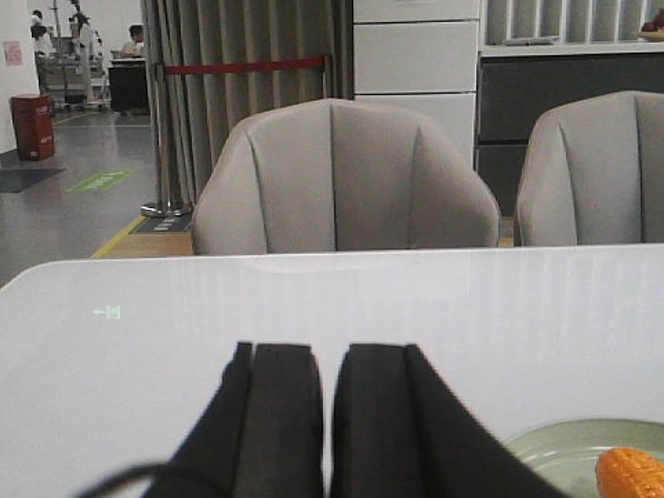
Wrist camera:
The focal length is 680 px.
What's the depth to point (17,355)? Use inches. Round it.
25 inches
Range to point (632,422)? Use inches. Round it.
17 inches
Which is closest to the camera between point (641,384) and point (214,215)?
point (641,384)
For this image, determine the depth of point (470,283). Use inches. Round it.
31 inches
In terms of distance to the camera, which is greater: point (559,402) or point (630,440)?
point (559,402)
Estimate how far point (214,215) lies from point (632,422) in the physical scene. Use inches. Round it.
30 inches
